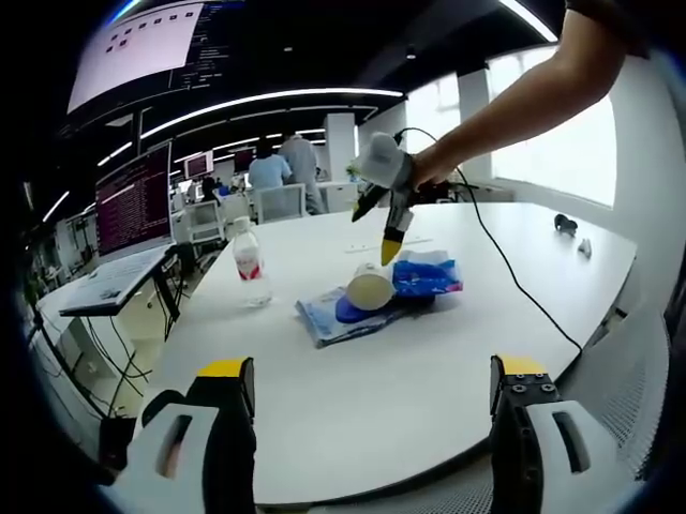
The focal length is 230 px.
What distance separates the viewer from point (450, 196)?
9.582 ft

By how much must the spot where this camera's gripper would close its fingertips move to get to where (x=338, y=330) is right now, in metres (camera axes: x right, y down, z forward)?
(-0.040, 0.052, 0.221)

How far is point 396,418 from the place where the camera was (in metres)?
0.208

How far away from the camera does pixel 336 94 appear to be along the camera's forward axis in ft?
13.203

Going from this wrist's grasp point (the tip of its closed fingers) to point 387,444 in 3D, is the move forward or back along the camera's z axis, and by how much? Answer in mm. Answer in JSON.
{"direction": "forward", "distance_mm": 54}

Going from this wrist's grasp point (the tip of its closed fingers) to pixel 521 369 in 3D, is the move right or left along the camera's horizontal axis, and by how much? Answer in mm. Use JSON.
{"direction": "right", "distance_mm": 76}

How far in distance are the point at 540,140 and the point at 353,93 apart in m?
4.063

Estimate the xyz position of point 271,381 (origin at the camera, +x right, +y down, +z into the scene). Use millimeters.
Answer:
(-125, 155, 256)

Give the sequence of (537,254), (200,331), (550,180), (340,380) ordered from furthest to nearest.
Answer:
(550,180) > (537,254) > (200,331) > (340,380)

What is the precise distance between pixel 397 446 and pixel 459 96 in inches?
151.00

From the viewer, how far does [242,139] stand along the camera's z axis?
15.929ft

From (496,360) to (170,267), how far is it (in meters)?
2.833

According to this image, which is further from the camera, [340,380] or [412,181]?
[412,181]

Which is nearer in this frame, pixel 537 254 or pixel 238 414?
pixel 238 414

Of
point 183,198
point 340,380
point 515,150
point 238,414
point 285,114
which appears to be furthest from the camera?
point 285,114

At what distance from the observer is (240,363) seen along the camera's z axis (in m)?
0.094

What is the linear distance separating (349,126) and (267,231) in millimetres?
5370

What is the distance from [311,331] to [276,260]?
0.359m

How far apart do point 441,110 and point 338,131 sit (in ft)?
9.529

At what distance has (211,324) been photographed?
360 mm

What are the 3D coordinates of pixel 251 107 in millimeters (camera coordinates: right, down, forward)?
(-2538, -3508, 3686)

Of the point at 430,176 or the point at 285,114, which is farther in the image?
the point at 285,114

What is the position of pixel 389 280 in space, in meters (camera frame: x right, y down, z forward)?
(0.041, 0.025, 0.379)

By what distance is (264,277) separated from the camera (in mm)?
405

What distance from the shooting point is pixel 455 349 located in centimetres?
29.7

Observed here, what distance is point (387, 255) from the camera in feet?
1.219

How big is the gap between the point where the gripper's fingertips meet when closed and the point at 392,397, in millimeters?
158
